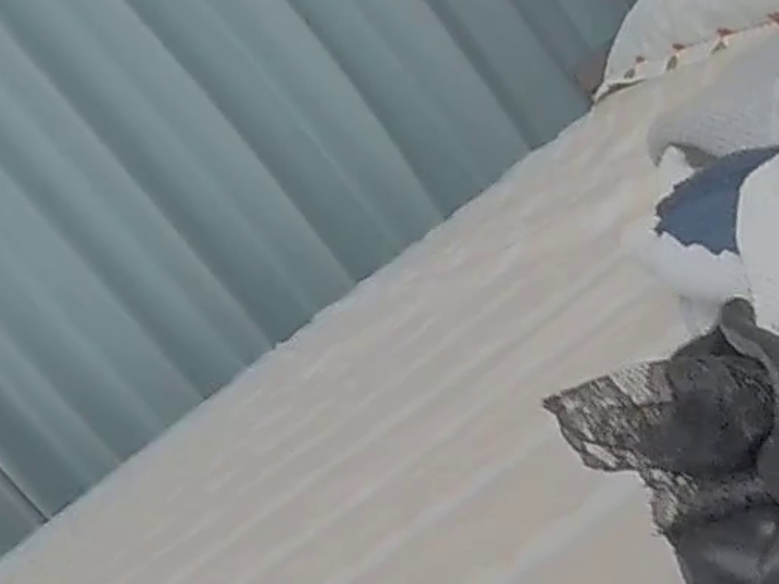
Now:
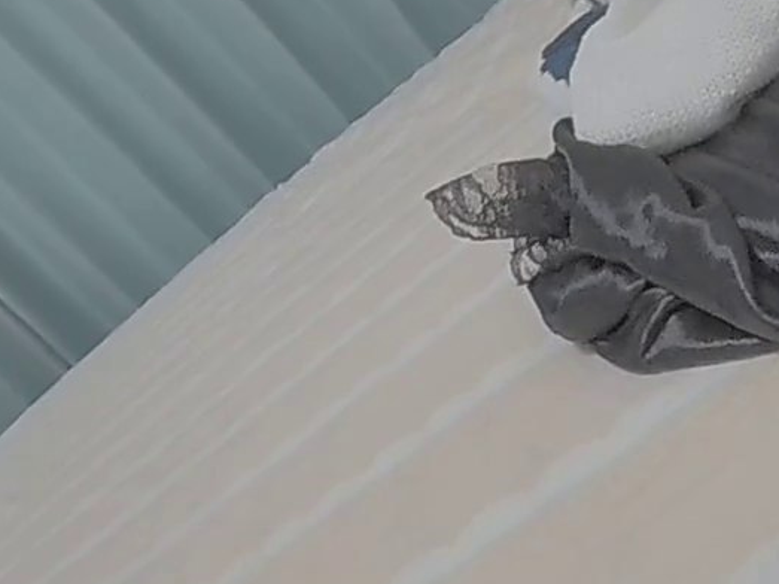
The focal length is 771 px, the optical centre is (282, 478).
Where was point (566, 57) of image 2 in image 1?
[711, 215]
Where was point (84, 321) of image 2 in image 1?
[62, 472]
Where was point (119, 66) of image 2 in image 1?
[120, 209]
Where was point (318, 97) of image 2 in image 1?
[323, 255]
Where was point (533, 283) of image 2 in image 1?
[679, 533]
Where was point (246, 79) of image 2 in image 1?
[249, 232]
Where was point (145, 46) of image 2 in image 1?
[147, 191]
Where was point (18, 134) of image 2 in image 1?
[9, 271]
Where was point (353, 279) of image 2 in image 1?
[379, 473]
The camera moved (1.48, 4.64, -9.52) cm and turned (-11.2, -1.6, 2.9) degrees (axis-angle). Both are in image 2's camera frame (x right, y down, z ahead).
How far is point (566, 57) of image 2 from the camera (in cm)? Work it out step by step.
Match in image 1: (711, 215)
Lens distortion: too large to triangulate
Depth ≈ 29.9 cm
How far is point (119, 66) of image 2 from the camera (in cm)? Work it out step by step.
Match in image 1: (120, 209)
Lens distortion: too large to triangulate
Depth ≈ 130.9 cm
